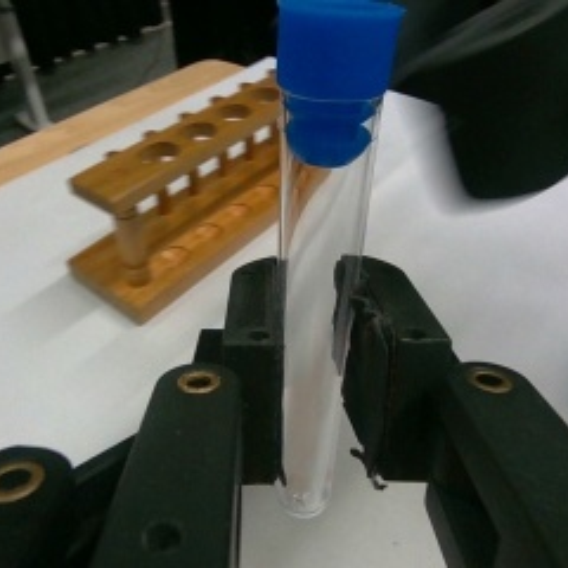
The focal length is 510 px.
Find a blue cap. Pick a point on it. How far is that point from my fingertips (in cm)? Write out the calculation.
Where the fingertips would meet: pixel (312, 314), depth: about 11.2 cm
Blue cap: pixel (337, 31), depth: about 5.6 cm
Forward = object depth - fingertip depth = 5.6 - 11.2 = -5.6 cm
Right of the fingertips: about -0.3 cm
Down from the fingertips: about -3.4 cm
Distance = sqrt(forward^2 + right^2 + down^2) = sqrt((-5.6)^2 + (-0.3)^2 + (-3.4)^2) = 6.6 cm
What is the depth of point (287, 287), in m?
0.078
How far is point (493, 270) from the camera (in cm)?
32.6
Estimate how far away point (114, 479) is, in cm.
6.8
